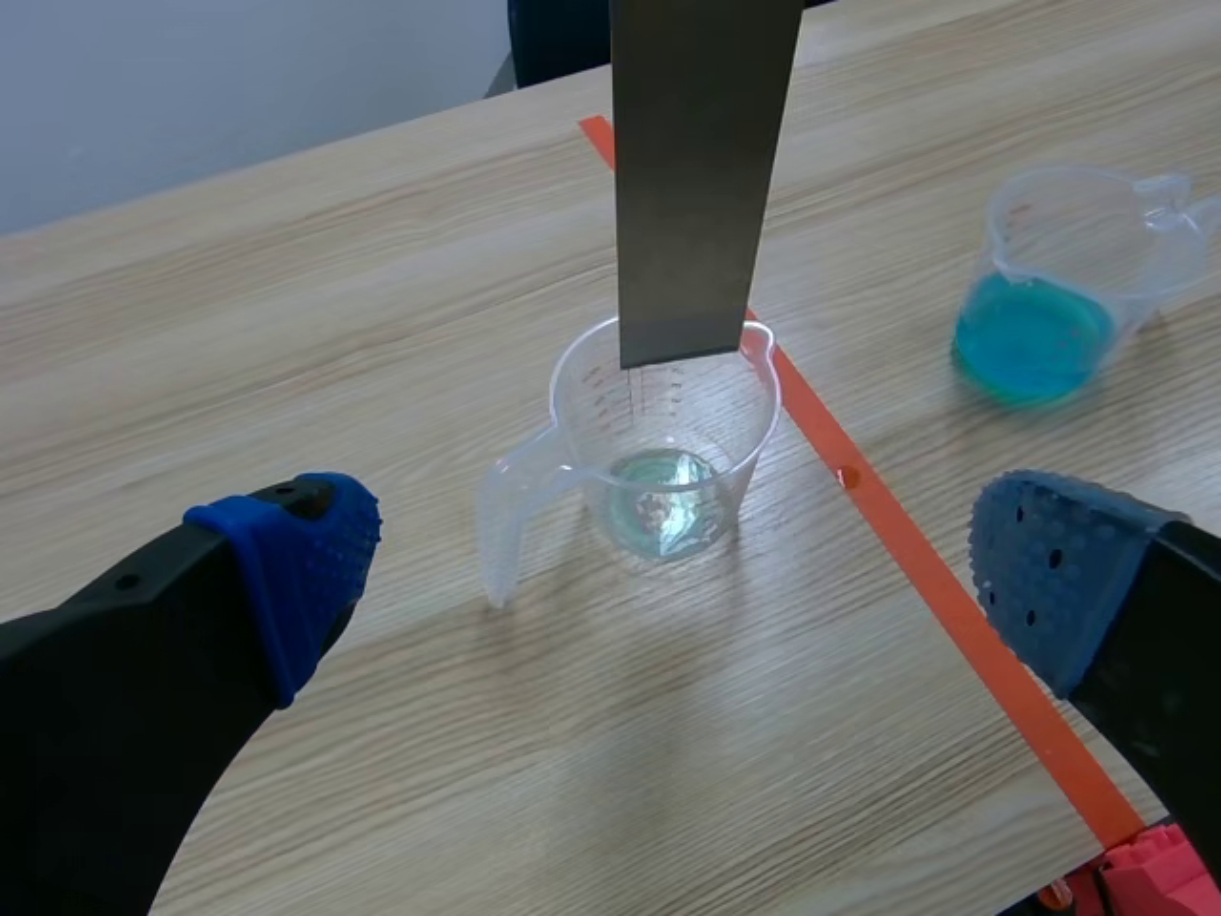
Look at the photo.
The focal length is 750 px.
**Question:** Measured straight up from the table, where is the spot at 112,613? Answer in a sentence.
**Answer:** It's 26.1 centimetres up.

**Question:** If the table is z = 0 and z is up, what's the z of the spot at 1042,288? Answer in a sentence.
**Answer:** Its height is 7.8 centimetres.

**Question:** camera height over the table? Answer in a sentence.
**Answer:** The camera is at 32.6 centimetres.

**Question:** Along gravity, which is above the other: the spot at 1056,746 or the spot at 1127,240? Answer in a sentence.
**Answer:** It's the spot at 1127,240.

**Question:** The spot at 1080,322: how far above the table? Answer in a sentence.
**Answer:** It's 6.4 centimetres up.

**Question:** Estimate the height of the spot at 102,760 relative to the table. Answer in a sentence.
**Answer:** Its height is 25.4 centimetres.

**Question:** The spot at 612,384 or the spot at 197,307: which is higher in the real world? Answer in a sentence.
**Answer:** The spot at 612,384 is higher.

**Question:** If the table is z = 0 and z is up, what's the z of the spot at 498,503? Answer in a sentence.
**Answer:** It's 6.8 centimetres up.

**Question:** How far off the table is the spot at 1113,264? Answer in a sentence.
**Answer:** It's 4.5 centimetres up.

